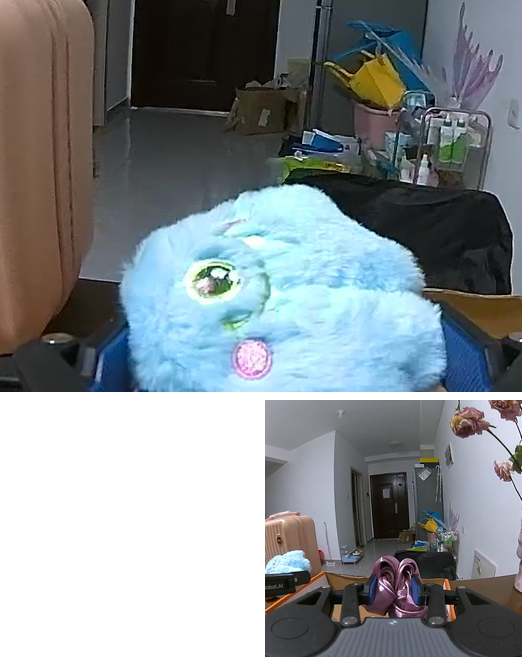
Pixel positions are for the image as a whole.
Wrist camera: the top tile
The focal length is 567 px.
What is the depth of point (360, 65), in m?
2.609
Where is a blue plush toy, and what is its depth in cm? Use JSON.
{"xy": [289, 325], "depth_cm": 11.8}
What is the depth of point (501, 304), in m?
0.332
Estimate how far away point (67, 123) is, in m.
0.335
